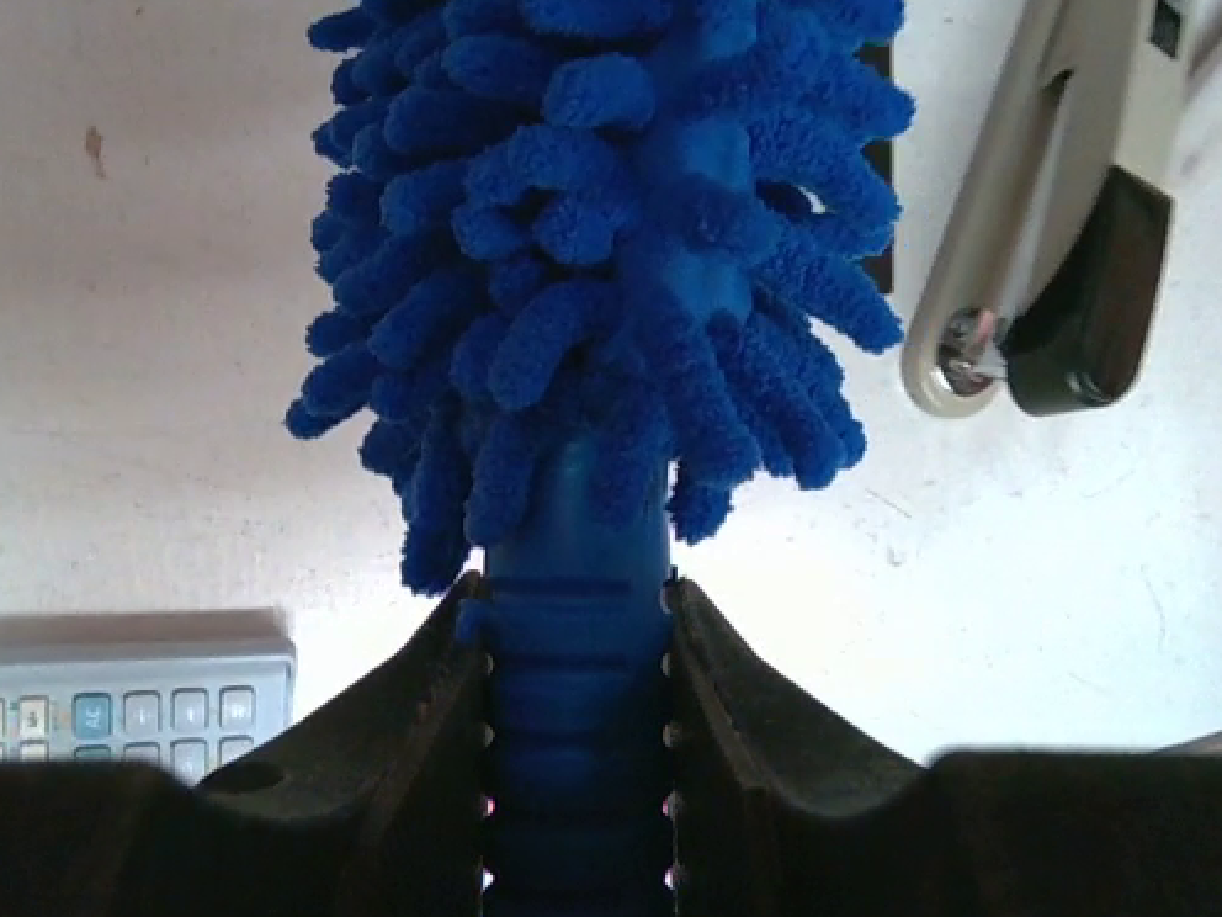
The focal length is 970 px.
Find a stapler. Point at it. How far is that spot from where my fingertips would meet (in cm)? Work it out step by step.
Where the fingertips would meet: at (577, 596), depth ≈ 14.9 cm
Stapler: at (1040, 297), depth ≈ 26.7 cm
Forward = object depth - fingertip depth = 26.7 - 14.9 = 11.8 cm
Right of the fingertips ≈ 12.7 cm
Down from the fingertips ≈ -6.8 cm
Total distance = √(forward² + right² + down²) = √(11.8² + 12.7² + (-6.8)²) = 18.6 cm
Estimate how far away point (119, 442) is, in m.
0.229
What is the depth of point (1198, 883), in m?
0.032
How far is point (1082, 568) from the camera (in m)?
0.347
